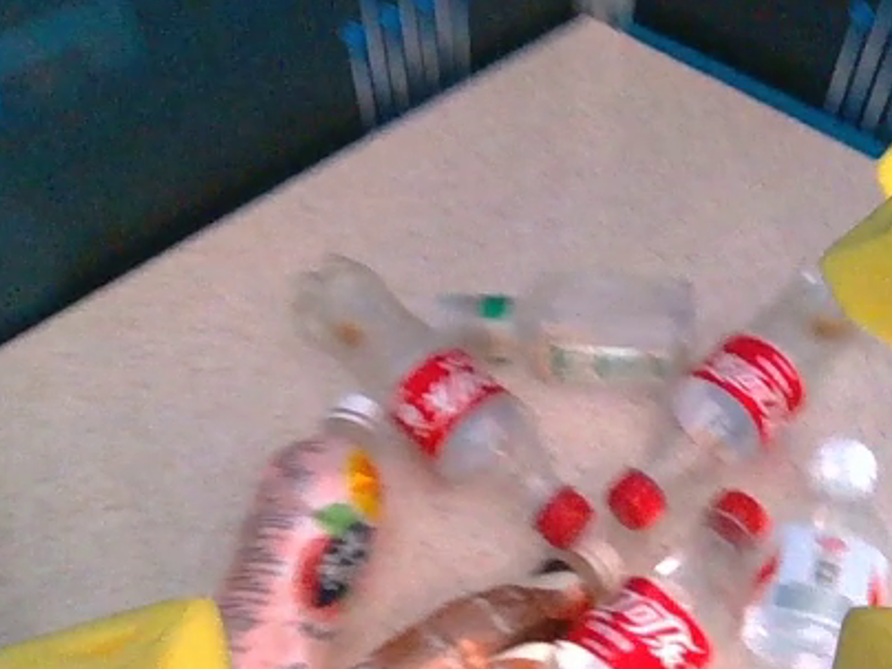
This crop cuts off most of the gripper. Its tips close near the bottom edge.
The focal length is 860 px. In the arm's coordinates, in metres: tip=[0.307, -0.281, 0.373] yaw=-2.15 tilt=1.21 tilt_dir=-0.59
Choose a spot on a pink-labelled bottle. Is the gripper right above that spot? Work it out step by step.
Pink-labelled bottle: at (305, 579)
Spot straight below the gripper: below the image
Gap right in the image: about -0.103 m
Gap up in the image: about 0.154 m
Image right, in the arm's axes = (cos(yaw), sin(yaw)) = (cos(-2.15), sin(-2.15)) = (-0.547, -0.837)
Image up, in the arm's axes = (-sin(yaw), cos(yaw)) = (0.837, -0.547)
Move = gap right * image right + gap up * image up = -0.103 * (-0.547, -0.837) + 0.154 * (0.837, -0.547) = (0.185, 0.002) m
Goal = tip + move = (0.307, -0.281) + (0.185, 0.002) = (0.492, -0.279) m
Distance to move = sqrt(0.185^2 + 0.002^2) = 0.185 m
Lined up (within 0.02 m)? 0.185 >= 0.02, so no
